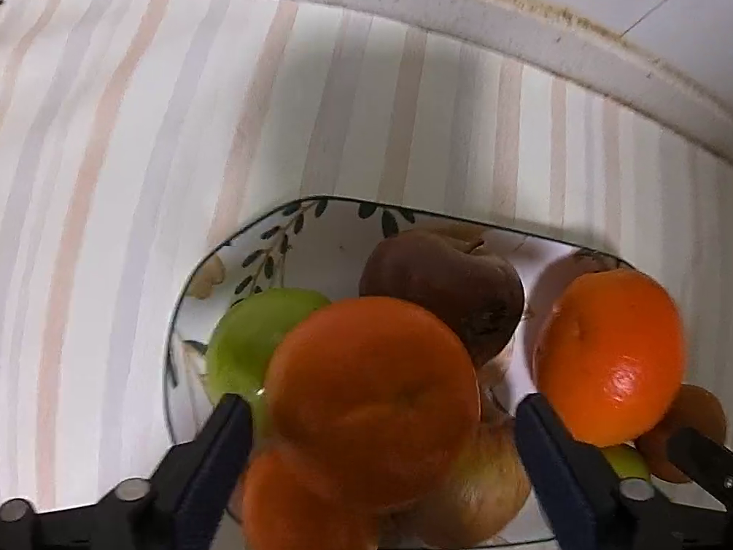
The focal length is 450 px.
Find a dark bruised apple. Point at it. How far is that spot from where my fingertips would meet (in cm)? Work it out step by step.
Where the fingertips would meet: pixel (381, 397), depth ~ 13.1 cm
Dark bruised apple: pixel (443, 295), depth ~ 15.2 cm
Forward = object depth - fingertip depth = 15.2 - 13.1 = 2.1 cm
Right of the fingertips ~ 2.1 cm
Down from the fingertips ~ -3.0 cm
Total distance = sqrt(forward**2 + right**2 + down**2) = sqrt(2.1**2 + 2.1**2 + (-3.0)**2) = 4.2 cm
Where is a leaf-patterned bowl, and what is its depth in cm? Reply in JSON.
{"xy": [261, 243], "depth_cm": 18.7}
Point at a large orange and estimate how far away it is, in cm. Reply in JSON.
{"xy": [370, 397], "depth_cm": 10.8}
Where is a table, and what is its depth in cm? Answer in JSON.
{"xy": [36, 192], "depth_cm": 18.3}
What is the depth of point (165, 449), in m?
0.187
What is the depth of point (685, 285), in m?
0.268
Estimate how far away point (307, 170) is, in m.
0.217
